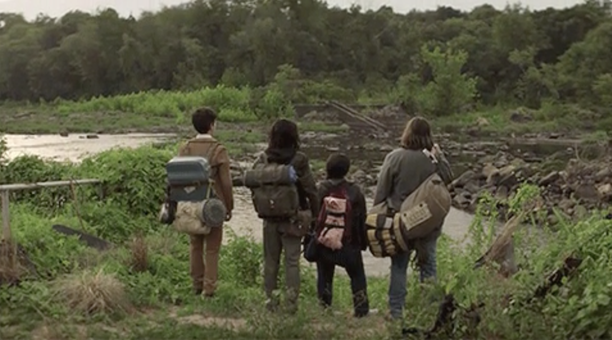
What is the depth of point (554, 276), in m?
4.367
